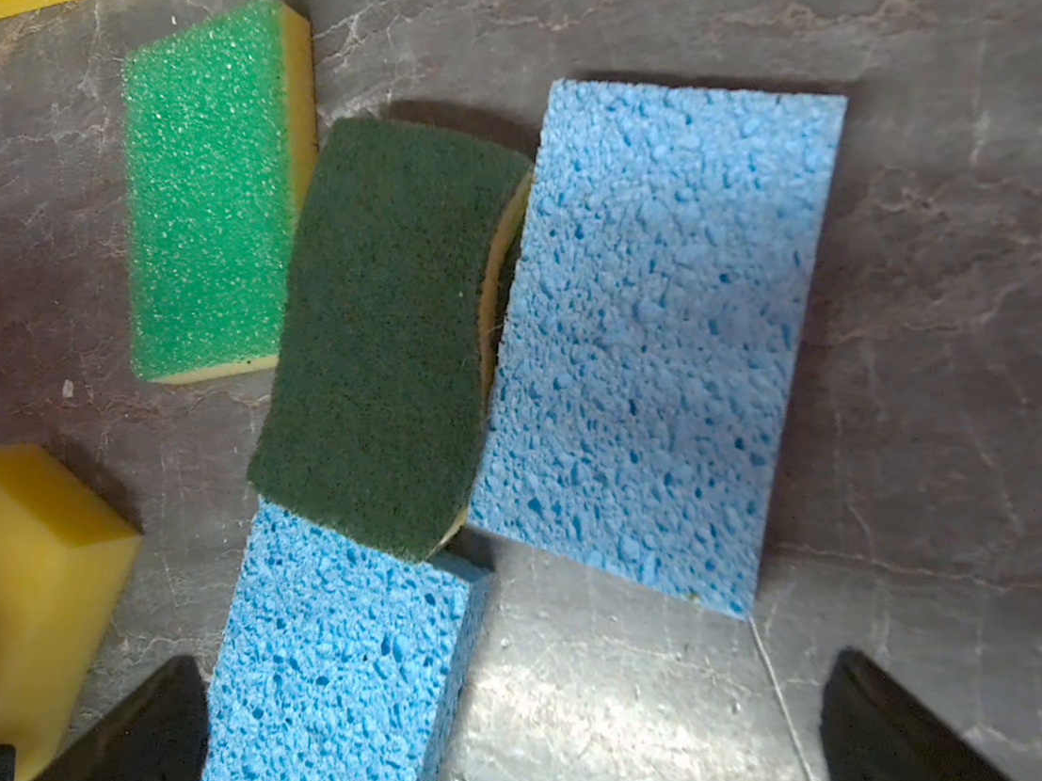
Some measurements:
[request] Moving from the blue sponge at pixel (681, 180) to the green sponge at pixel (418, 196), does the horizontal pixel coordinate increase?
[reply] no
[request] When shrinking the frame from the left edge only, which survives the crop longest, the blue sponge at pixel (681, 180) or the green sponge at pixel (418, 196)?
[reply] the blue sponge
